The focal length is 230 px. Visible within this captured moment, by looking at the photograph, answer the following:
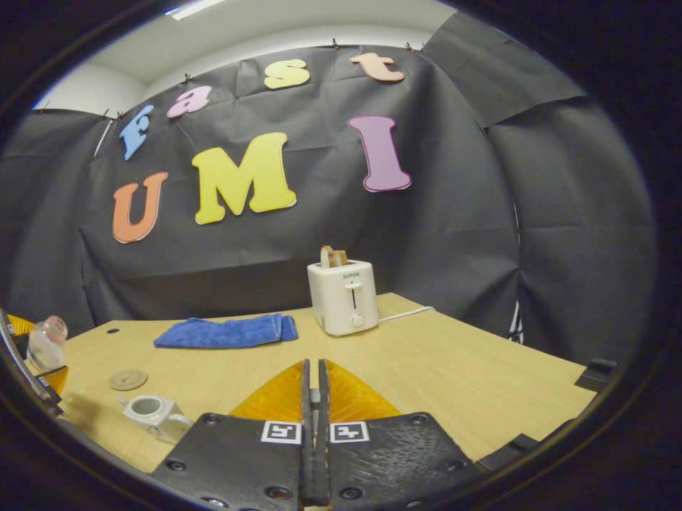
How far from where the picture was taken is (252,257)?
27.40 inches

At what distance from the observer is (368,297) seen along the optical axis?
19.07 inches

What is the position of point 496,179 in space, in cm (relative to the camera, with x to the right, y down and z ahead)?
(58.9, -33.3, 69.3)

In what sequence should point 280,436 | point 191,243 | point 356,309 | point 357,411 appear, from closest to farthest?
1. point 280,436
2. point 357,411
3. point 356,309
4. point 191,243

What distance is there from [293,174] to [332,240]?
0.274 meters

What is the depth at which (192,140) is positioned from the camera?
67.2cm

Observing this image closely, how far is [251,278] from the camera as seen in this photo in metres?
0.702

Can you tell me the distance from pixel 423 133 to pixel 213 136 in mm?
759

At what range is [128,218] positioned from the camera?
0.632 m

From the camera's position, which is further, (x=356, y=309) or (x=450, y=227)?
(x=450, y=227)

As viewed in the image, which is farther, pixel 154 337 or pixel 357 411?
pixel 154 337

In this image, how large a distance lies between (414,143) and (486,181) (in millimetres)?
301

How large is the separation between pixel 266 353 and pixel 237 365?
0.225 feet

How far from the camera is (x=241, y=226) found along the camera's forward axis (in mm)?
695

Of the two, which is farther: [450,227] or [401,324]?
[450,227]

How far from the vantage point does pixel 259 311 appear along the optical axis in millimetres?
724

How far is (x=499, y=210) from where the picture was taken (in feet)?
2.299

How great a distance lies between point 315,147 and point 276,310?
62.3 cm

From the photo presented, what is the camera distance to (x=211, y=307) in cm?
70.0

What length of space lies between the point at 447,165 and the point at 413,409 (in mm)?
785

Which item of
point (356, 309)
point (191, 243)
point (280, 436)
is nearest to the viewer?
point (280, 436)

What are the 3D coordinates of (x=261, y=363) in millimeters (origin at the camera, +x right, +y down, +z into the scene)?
(-142, 225, 370)

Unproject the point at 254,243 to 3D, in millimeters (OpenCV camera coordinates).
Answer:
(-267, -49, 696)
